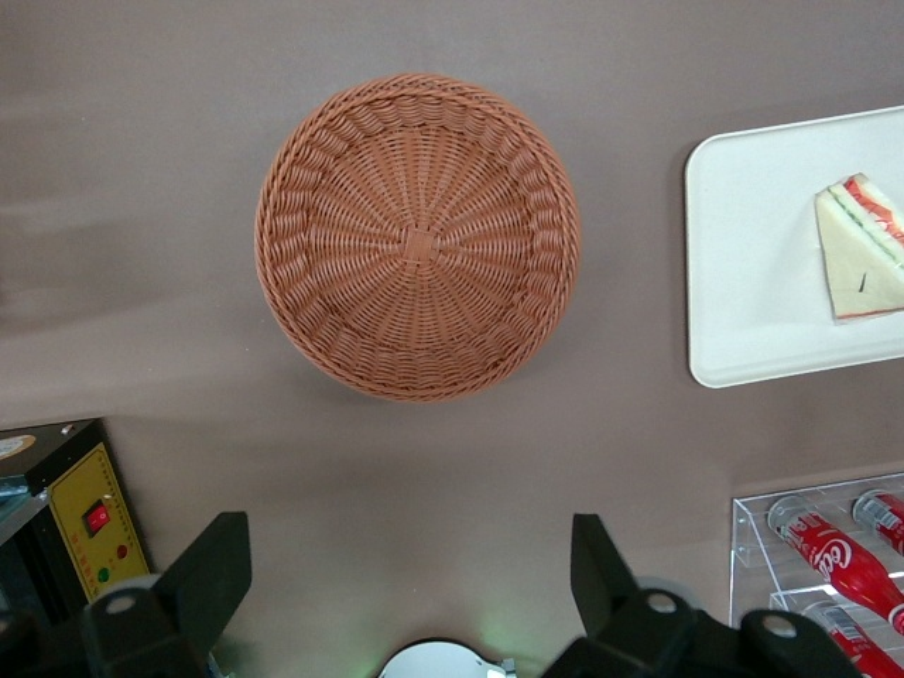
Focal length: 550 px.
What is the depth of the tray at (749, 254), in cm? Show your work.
Real size ≈ 26.6 cm
Edges: (793, 123), (799, 373)
Size in the image = √((799 - 793)² + (373 - 123)²) = 250 px
Depth = focal length × real size / size in the image = 550 × 26.6 / 250 = 58.5 cm
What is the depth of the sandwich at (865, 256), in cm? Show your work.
Real size ≈ 14.2 cm
Edges: (852, 175), (875, 314)
Size in the image = √((875 - 852)² + (314 - 175)²) = 141 px
Depth = focal length × real size / size in the image = 550 × 14.2 / 141 = 55.4 cm
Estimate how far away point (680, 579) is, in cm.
69.3
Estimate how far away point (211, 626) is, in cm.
12.5
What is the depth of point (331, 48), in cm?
48.9
